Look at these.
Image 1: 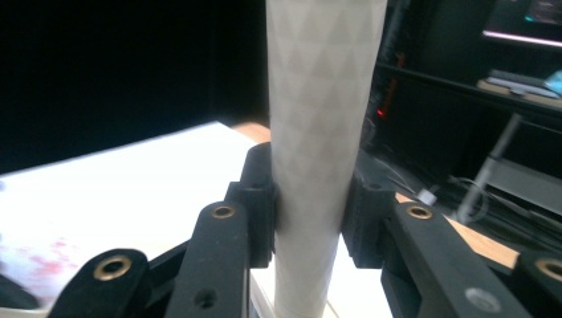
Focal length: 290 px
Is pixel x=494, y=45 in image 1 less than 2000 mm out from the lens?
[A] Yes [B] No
[A]
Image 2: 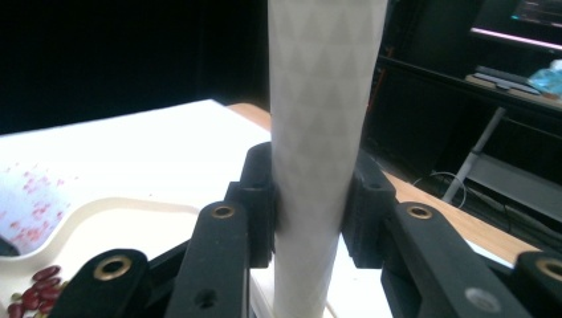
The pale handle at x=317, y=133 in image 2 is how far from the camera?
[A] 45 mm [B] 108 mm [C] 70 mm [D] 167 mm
[C]
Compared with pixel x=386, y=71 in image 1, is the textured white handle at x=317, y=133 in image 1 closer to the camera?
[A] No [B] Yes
[B]
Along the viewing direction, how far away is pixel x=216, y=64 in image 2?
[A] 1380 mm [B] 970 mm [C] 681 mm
[A]
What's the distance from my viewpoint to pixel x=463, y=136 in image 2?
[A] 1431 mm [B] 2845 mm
[A]
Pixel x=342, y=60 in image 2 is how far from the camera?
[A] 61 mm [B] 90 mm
[A]
